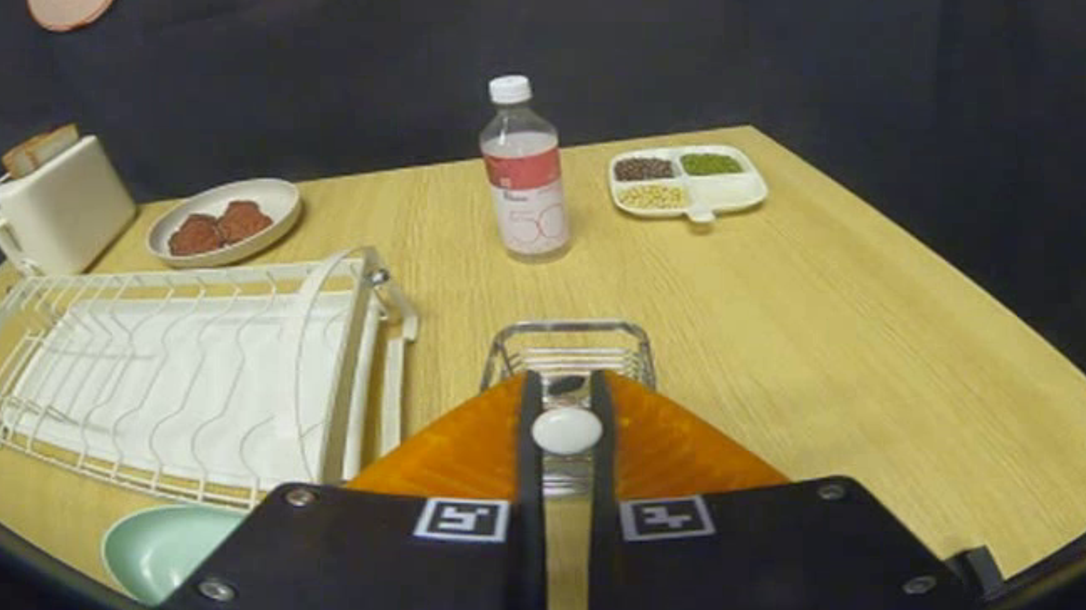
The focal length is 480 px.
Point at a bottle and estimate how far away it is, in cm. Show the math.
Position in the image: (523, 163)
Edge pixels: (504, 75), (545, 258)
Size in pixels = √((545 - 504)² + (258 - 75)²) = 188 px
Actual size ≈ 14.8 cm
Depth = focal length × actual size / size in pixels = 480 × 14.8 / 188 = 37.8 cm
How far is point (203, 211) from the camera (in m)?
0.433
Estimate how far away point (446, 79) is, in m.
0.540
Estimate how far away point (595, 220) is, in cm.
44.5
